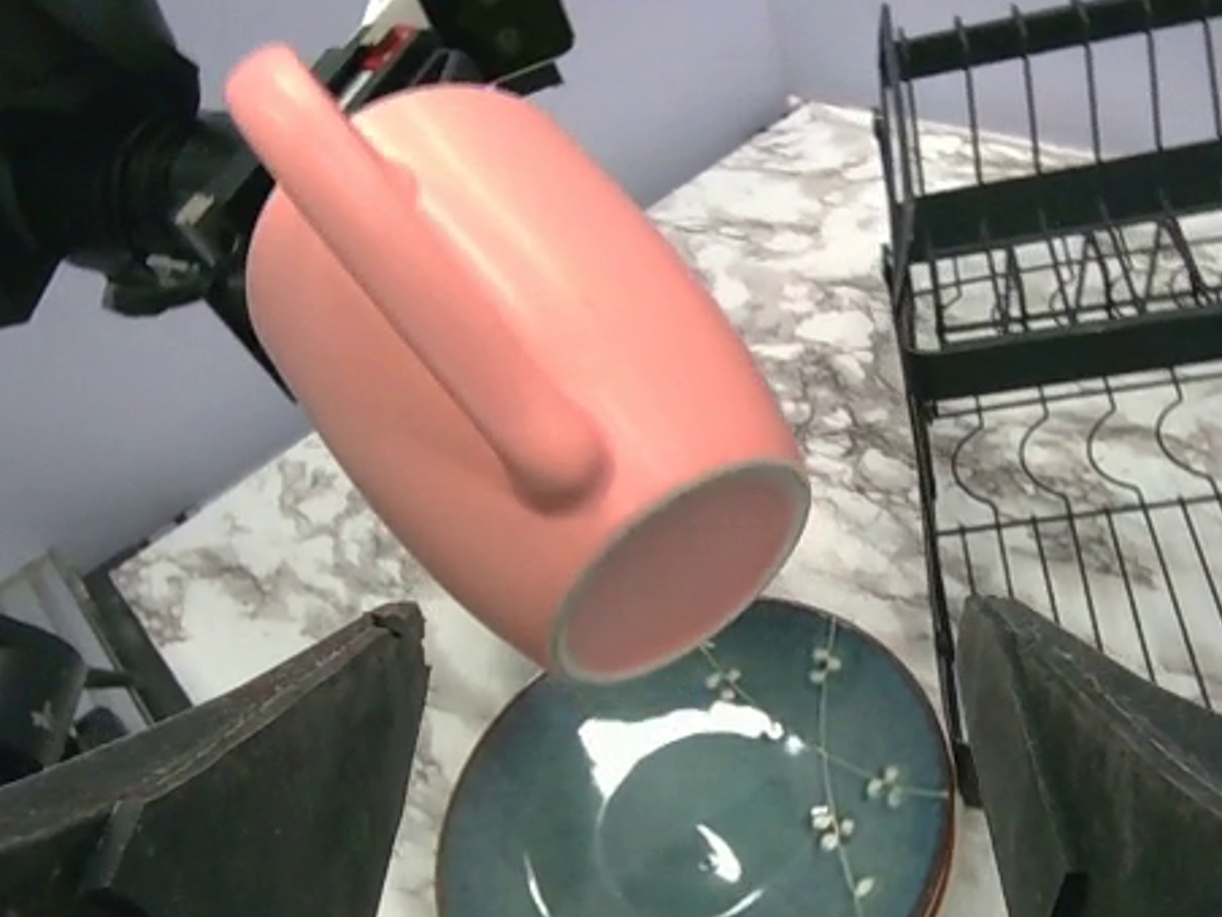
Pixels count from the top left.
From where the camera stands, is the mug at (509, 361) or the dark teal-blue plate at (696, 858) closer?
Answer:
That's the mug.
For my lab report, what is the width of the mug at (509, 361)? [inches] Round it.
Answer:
Maybe 3in.
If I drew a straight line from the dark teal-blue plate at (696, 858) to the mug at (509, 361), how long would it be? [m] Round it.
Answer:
0.32m
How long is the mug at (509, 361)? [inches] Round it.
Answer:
around 5in
